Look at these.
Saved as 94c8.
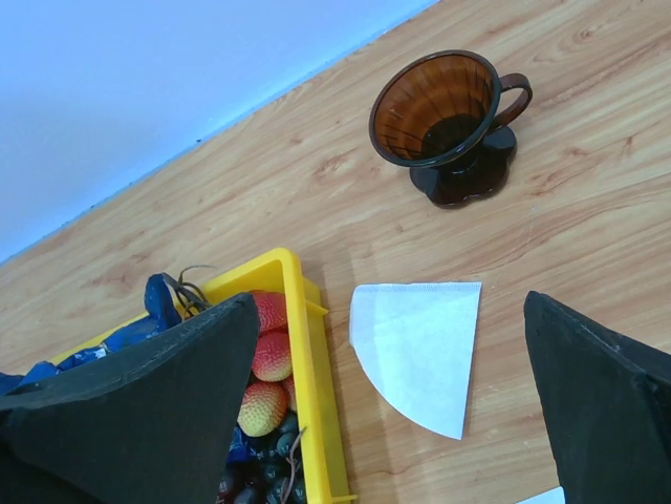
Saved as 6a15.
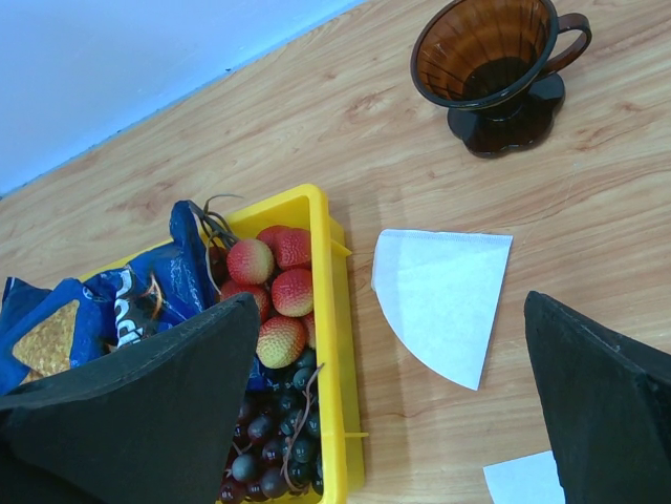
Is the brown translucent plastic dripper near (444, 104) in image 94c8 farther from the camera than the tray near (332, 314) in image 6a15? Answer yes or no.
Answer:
Yes.
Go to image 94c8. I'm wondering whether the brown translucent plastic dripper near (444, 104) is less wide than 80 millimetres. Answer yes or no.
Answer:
No.
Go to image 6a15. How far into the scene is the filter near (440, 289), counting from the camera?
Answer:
346 millimetres.
